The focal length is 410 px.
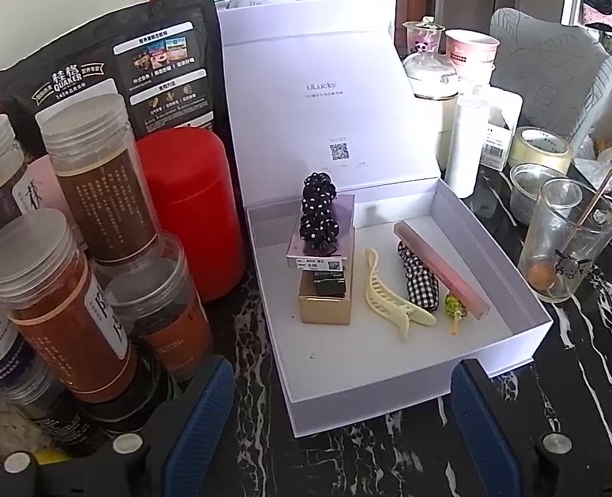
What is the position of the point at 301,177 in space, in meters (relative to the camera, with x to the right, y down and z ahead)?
(-0.005, -0.075, 0.422)

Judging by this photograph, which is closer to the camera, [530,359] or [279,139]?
[530,359]

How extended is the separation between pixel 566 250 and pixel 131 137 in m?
0.36

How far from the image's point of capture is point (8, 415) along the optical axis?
239 mm

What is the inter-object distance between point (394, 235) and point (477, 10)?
3.21 m

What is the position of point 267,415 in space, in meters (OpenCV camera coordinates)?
(-0.033, 0.134, 0.306)

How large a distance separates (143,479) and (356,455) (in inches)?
9.64

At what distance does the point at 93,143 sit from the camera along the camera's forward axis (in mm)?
209

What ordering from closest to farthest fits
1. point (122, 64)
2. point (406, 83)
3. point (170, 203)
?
point (170, 203) → point (122, 64) → point (406, 83)

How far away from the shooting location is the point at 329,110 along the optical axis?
44.3 cm

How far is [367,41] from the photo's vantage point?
0.47 metres

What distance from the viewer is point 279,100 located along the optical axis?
44.2 centimetres

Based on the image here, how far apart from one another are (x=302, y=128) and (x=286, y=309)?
19.9 centimetres

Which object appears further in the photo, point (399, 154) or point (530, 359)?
point (399, 154)

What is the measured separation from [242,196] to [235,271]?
0.258 ft

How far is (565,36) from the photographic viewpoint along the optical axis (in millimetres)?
651

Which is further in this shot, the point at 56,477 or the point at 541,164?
the point at 541,164

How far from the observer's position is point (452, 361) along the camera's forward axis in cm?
27.1

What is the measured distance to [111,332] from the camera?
223 mm

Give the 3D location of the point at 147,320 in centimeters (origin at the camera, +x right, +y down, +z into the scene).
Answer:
(-11.4, 5.1, 27.2)

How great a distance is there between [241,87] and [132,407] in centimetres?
36.0

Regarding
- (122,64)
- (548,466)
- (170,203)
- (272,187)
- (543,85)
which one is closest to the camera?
(548,466)

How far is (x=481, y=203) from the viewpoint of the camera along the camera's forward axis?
1.631 ft
